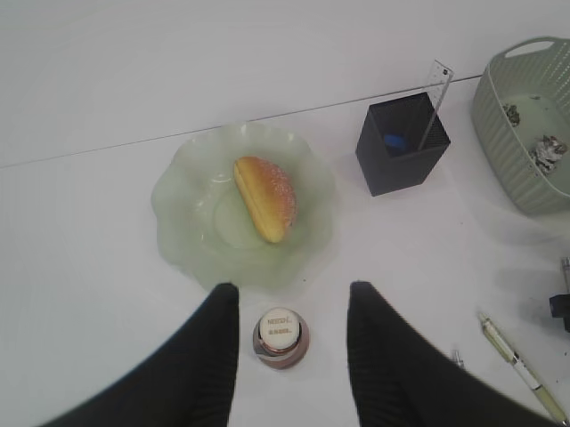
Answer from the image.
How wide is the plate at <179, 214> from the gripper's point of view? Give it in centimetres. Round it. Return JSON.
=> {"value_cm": 21}
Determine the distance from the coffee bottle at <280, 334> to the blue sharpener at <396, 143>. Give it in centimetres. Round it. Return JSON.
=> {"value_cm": 31}
